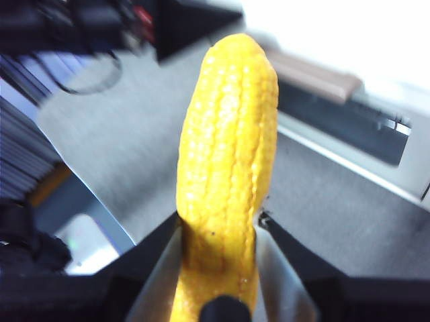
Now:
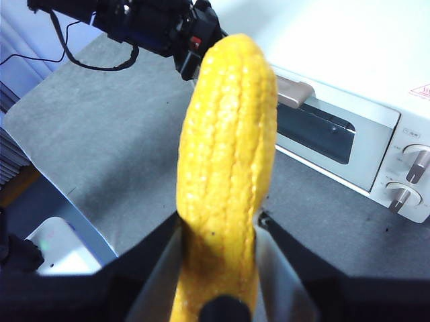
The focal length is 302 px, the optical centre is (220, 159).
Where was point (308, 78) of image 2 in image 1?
[356, 71]
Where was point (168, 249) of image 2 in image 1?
on the gripper
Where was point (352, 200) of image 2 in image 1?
[399, 208]
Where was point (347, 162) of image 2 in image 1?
[397, 164]
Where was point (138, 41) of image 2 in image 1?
moved
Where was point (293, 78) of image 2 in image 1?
[339, 71]
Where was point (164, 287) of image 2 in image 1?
on the gripper
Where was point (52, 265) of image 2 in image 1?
[79, 265]
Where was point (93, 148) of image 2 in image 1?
[121, 146]
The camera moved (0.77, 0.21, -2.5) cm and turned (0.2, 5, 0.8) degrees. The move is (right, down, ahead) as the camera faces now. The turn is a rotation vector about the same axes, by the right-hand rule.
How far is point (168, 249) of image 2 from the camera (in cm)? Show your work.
Same point in image 1: it moves with the camera, so can't triangulate
Estimated depth ≈ 9.7 cm
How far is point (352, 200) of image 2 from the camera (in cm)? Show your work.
Same point in image 1: (399, 208)
Lens distortion: small
Without the rotation = (399, 208) rotated by (-0.2, -5, -0.8) degrees = (366, 205)
Shift in x = 366 − 352 = 14 px
Pixels from centre = 366 − 220 = 146 px
Depth = (focal length × move right − pixels from centre × move ahead) ÷ shift = (302 × 0.77 − 146 × (-2.5)) ÷ 14 = (232.54 − (-365)) ÷ 14 = 597.54 ÷ 14 = 42.7 cm
